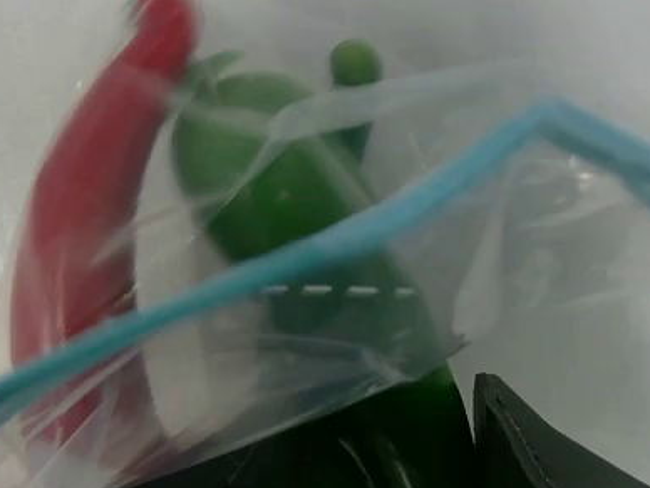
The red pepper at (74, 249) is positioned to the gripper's left.
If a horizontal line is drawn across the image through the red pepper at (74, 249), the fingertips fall below it.
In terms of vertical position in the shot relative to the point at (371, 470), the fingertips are further up.
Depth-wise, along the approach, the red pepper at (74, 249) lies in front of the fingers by 2.3 cm.
